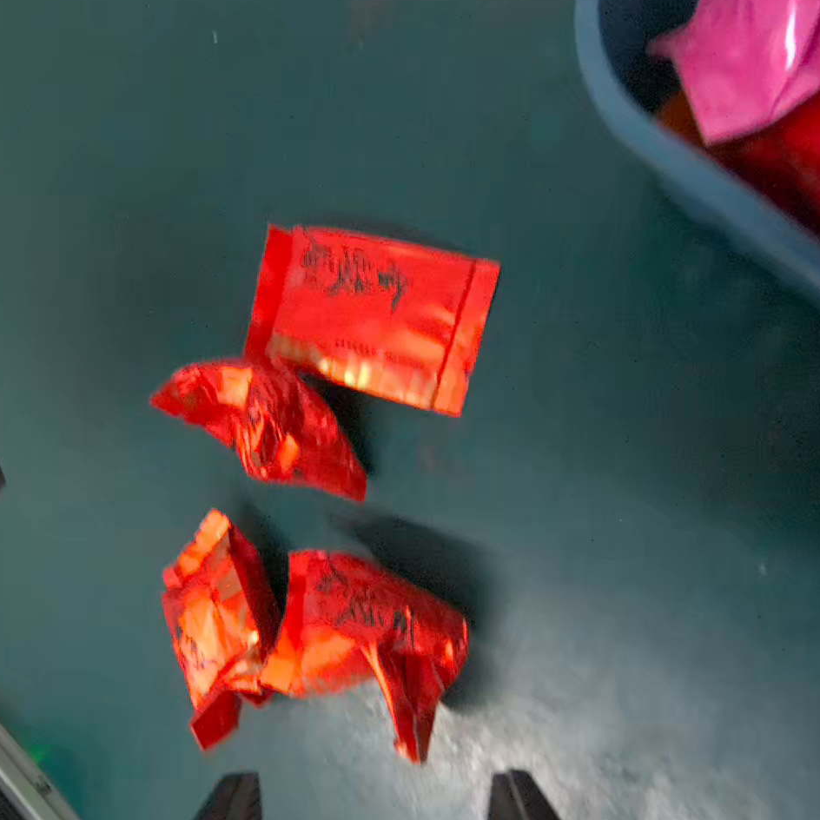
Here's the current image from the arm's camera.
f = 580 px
The longest side of the red packet seen at <368, 311> is approximately 9.7 cm.
The width across the red tea bag seen at <247, 401> works out to 3.8 cm.
The maximum extent of the red tea bag seen at <247, 401> is roughly 8.3 cm.
From the viewpoint of this photo, the pink bag seen at <780, 32> is 13.3 cm away.
Seen from the camera, the red packet seen at <368, 311> lies at a depth of 23.1 cm.
